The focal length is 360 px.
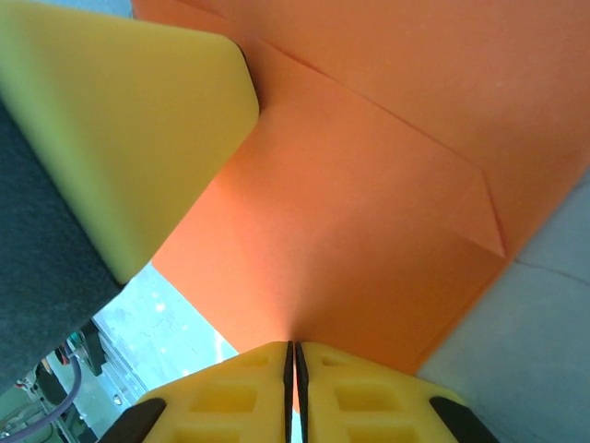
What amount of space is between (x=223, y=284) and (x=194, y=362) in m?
0.064

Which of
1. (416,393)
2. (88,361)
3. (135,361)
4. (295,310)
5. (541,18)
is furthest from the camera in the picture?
(88,361)

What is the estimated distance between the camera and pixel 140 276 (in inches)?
6.19

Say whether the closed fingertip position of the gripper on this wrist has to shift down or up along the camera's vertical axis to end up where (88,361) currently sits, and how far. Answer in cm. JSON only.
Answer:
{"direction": "down", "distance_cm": 8.3}

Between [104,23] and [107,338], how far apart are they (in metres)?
0.270

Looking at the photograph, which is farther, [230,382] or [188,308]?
[188,308]

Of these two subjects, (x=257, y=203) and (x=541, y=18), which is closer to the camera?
(x=541, y=18)

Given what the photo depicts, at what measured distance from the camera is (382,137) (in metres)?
0.055

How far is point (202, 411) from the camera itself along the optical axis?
0.064 meters

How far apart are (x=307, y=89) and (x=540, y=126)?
0.035 m

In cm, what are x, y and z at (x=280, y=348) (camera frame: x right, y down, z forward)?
(-0.2, 2.9, 8.3)

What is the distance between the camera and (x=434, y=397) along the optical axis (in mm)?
62

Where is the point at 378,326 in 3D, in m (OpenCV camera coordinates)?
(0.017, 0.020, 0.072)

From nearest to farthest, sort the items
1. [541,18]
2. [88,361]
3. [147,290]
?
1. [541,18]
2. [147,290]
3. [88,361]

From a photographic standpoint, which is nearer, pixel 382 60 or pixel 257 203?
pixel 382 60

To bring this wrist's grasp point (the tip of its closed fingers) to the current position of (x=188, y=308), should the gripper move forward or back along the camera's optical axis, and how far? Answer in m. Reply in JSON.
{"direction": "forward", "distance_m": 0.042}

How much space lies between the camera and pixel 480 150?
0.154 feet

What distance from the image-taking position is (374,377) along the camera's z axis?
7.0cm

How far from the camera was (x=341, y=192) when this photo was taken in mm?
65

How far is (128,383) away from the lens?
270 millimetres

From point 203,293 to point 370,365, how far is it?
65 millimetres

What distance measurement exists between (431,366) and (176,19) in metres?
0.087

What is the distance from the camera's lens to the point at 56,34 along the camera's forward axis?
3.7 centimetres

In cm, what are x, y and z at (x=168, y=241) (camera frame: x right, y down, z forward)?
(-4.2, 0.6, 12.4)

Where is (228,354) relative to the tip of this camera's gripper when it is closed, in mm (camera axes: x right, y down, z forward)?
(-24, 11, 35)

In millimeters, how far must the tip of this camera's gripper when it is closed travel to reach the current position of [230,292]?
29

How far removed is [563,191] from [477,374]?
3.4cm
